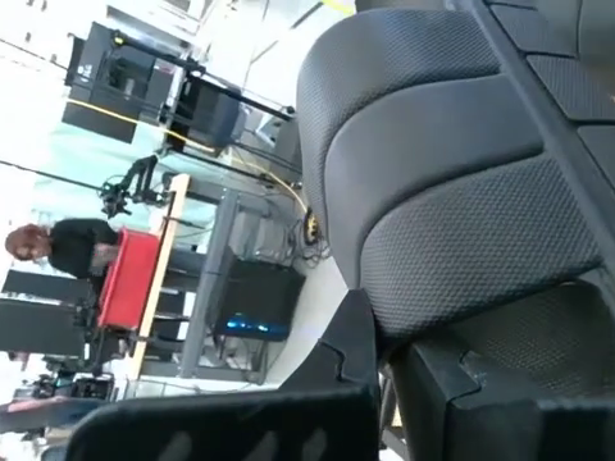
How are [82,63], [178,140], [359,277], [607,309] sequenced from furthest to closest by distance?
[178,140] > [82,63] > [359,277] > [607,309]

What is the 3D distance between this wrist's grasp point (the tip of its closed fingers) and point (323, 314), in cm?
238.6

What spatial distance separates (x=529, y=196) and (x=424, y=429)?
49mm

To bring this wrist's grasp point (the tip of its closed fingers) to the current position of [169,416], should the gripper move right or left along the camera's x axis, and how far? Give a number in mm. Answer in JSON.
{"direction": "left", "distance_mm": 32}

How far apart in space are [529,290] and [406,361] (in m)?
0.03

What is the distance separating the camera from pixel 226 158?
3.22m

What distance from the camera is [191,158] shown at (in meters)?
3.04

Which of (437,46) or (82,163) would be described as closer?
(437,46)

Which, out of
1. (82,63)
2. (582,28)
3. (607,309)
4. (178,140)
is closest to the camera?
(607,309)

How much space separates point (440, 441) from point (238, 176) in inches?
128.26

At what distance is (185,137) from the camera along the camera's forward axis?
112.10 inches

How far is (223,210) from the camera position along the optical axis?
295.5cm

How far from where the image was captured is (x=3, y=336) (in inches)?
119.71

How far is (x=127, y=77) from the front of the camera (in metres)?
2.59

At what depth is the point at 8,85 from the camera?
3140 mm

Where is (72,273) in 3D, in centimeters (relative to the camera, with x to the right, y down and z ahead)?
(-162.0, 29.9, 302.3)

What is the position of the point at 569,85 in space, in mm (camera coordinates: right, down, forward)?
(64, -36, 96)

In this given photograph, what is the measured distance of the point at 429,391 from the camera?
0.07 m

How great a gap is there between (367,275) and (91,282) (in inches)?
128.91

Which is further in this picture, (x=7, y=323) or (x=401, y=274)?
(x=7, y=323)

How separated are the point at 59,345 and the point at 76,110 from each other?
5.563 ft

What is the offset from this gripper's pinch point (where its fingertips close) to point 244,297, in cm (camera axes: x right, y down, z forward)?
(-41.4, 40.5, 256.1)

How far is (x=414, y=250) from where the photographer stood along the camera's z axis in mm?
81

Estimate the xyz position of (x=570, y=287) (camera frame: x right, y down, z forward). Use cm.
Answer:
(5.0, 1.1, 7.4)

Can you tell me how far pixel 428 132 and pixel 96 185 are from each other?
3.62 metres

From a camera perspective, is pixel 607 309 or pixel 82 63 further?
pixel 82 63

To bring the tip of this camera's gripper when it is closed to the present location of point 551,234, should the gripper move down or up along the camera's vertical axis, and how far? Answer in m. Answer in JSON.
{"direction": "up", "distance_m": 0.019}
